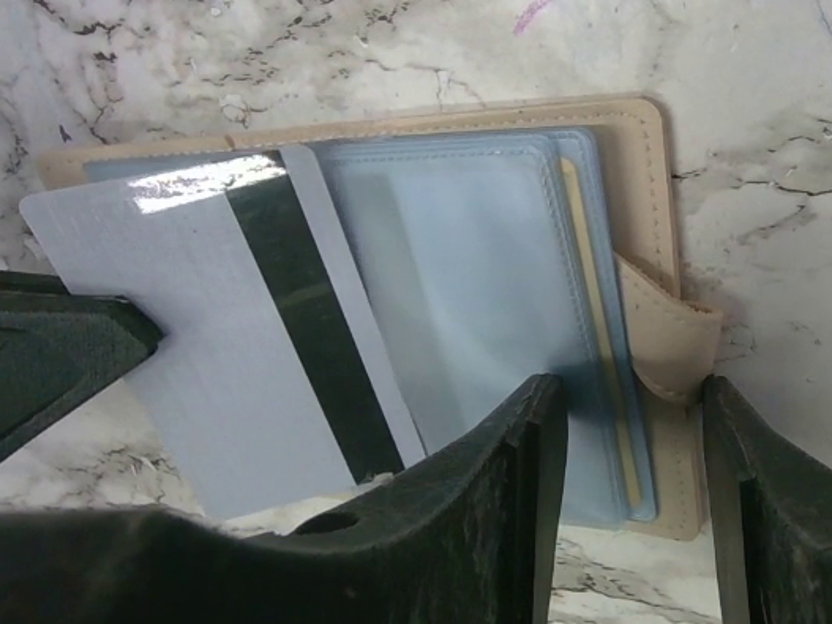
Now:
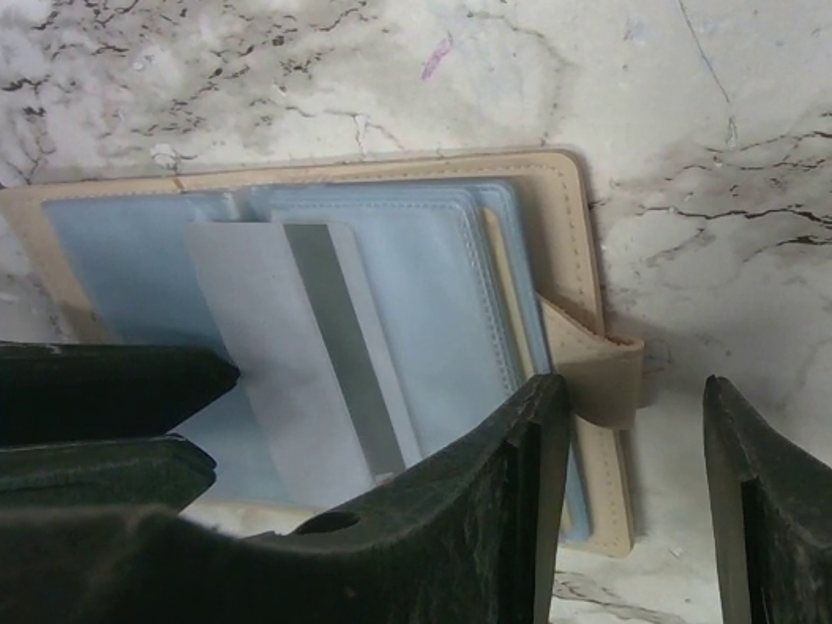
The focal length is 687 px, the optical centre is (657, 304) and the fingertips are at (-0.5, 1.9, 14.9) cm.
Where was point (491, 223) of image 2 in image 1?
[568, 173]
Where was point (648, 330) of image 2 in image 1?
[732, 314]
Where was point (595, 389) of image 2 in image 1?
[668, 360]
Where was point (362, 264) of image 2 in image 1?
[424, 217]
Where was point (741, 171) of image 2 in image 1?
out of view
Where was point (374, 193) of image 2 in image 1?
[444, 143]
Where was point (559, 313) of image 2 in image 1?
[636, 272]
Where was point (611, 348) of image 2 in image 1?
[689, 313]
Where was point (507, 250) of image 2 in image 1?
[584, 201]
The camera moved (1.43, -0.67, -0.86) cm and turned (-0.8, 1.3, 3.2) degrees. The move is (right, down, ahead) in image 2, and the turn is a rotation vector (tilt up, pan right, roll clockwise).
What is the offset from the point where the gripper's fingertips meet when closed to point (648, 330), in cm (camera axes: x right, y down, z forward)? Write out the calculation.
Match in image 1: (732, 314)
Lens distortion: small
Without the rotation = (732, 314) rotated by (0.8, -1.3, -3.2) degrees = (716, 301)
Shift in x = 716 − 648 = 68 px
Pixels from centre = 716 − 657 = 59 px
Depth = (focal length × move right − pixels from centre × move ahead) ÷ shift = (687 × 1.43 − 59 × (-0.86)) ÷ 68 = (982.41 − (-50.74)) ÷ 68 = 1033.15 ÷ 68 = 15.2 cm
Right of the camera = (x − centre x) × depth ÷ focal length = (648 − 657) × 15.2 ÷ 687 = -0.2 cm
Down from the camera = (y − centre y) × depth ÷ focal length = (330 − 304) × 15.2 ÷ 687 = 0.6 cm
From the fingertips = (right, down, depth) − fingertips = (-0.2, 0.6, 15.2) − (-0.5, 1.9, 14.9) = (0.3, -1.3, 0.3) cm
Is that point where the fingertips would close? maybe
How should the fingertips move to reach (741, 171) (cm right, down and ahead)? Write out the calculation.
Match in image 1: out of view, so can't triangulate
Estimated depth ≈ 13.2 cm
Right of the camera = (x − centre x) × depth ÷ focal length = (741 − 657) × 13.2 ÷ 687 = 1.6 cm
Down from the camera = (y − centre y) × depth ÷ focal length = (171 − 304) × 13.2 ÷ 687 = -2.6 cm
From the fingertips = (right, down, depth) − fingertips = (1.6, -2.6, 13.2) − (-0.5, 1.9, 14.9) = (2.1, -4.5, -1.7) cm
Is that point where the fingertips would close? no
